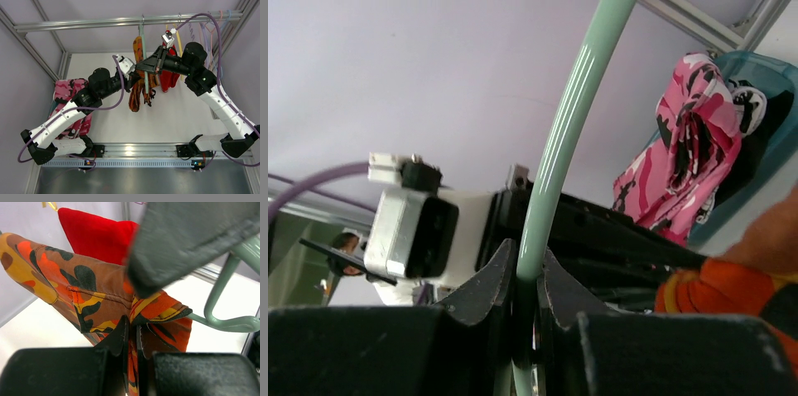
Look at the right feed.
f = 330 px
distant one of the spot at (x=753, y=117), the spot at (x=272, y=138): the spot at (x=272, y=138)
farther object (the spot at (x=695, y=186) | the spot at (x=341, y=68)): the spot at (x=341, y=68)
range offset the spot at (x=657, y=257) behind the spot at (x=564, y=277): 83 mm
